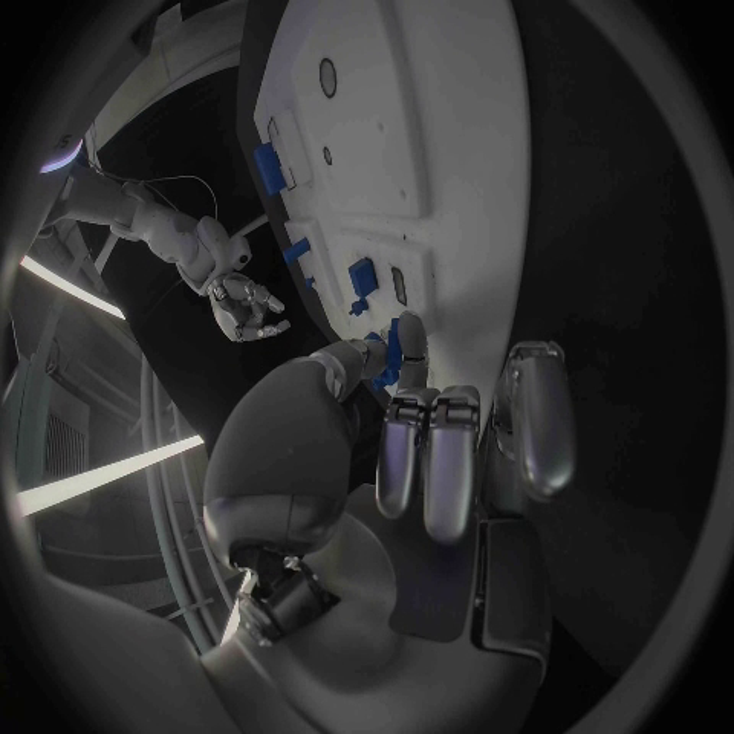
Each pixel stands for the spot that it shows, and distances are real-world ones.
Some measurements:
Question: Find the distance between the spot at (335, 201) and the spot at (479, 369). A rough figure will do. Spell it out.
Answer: Sixteen centimetres

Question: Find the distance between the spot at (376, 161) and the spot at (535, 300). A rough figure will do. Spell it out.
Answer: Ten centimetres

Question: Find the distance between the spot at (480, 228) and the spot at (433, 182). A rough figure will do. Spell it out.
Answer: Three centimetres

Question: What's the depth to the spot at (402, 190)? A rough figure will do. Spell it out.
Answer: Nine centimetres

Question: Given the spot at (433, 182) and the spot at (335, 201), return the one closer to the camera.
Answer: The spot at (433, 182)

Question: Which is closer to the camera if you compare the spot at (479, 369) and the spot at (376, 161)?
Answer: The spot at (376, 161)

